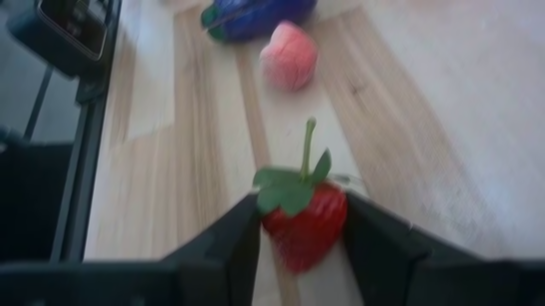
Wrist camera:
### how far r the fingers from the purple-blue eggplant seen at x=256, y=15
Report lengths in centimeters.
11.0

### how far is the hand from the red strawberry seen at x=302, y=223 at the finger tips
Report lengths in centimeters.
1.8

